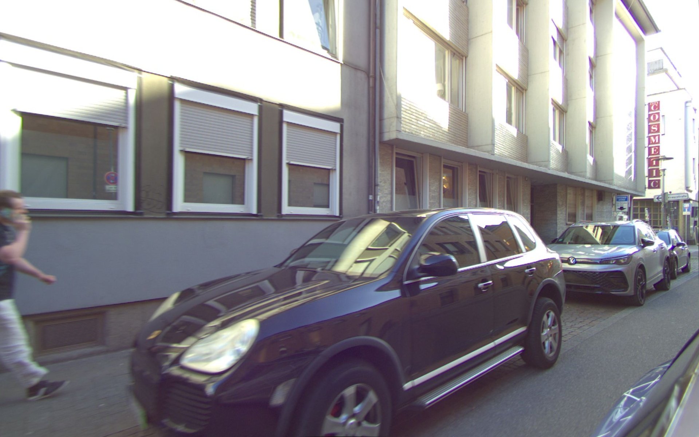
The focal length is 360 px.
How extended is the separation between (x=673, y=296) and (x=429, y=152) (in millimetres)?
5805

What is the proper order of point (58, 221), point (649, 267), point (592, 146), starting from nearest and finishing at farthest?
point (58, 221) → point (649, 267) → point (592, 146)

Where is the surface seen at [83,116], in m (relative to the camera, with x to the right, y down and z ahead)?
(-2.92, -1.05, 4.04)

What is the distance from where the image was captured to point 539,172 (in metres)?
11.8

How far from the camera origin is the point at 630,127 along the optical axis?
19.0 metres

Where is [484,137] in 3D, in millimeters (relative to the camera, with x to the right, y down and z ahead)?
(3572, -1888, 9244)

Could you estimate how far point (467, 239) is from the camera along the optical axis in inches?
134

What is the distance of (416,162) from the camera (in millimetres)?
8392

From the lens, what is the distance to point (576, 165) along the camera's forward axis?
45.9 feet

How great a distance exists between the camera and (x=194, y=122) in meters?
4.77

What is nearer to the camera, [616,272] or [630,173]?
[616,272]

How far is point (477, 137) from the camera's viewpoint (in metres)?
9.37

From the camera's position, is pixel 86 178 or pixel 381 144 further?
pixel 381 144

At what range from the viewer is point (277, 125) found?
5607 millimetres

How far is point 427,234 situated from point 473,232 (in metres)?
0.70

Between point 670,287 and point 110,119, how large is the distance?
1169 centimetres

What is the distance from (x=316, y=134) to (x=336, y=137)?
441mm

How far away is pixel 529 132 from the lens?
11783mm

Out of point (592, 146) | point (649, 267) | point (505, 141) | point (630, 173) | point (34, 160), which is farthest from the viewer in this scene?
point (630, 173)

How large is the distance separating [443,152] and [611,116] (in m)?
12.7

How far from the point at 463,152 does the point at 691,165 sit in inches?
1202

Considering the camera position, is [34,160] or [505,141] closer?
[505,141]

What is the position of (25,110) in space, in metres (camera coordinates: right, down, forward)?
(-3.33, -1.04, 3.77)
